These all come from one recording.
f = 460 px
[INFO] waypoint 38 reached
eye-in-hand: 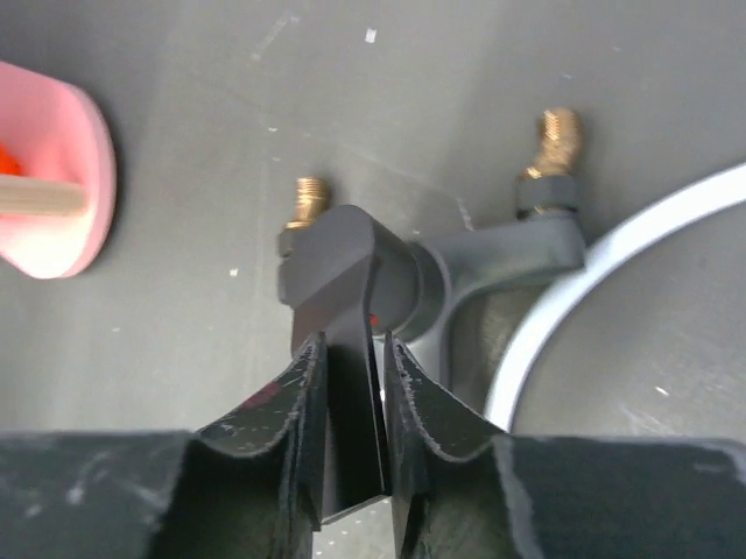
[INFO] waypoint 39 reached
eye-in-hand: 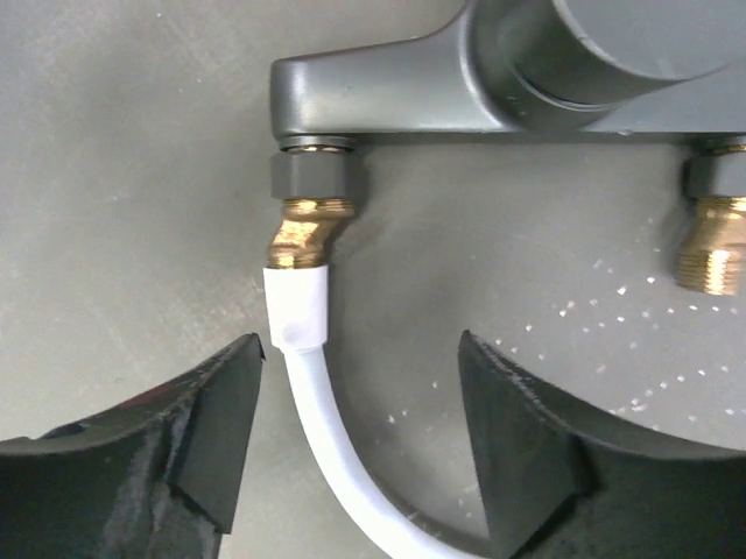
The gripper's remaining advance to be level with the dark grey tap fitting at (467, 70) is 5.4 cm.
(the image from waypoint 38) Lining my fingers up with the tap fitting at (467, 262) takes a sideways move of 4.4 cm to the right.
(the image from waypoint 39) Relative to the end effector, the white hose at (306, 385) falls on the left.
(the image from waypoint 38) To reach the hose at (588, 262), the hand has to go right.
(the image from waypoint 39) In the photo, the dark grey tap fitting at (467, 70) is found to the right of the gripper.
